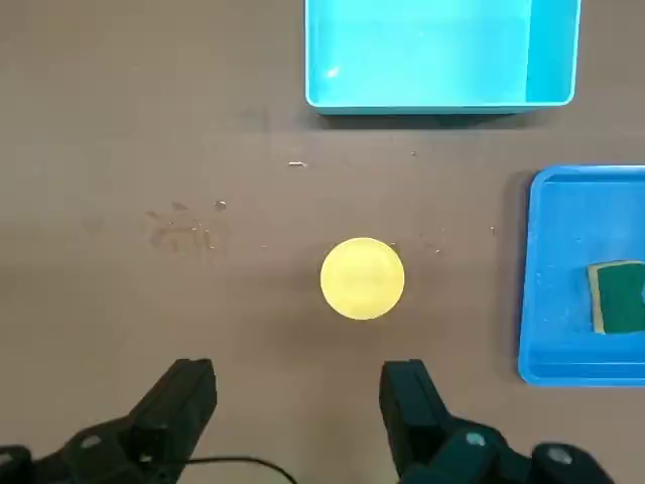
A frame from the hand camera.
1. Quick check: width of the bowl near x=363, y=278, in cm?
about 12.0 centimeters
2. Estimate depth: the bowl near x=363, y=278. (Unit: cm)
about 56.0 centimeters
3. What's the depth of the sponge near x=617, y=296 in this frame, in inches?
about 22.2 inches
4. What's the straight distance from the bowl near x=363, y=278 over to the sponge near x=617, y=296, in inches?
about 14.7 inches
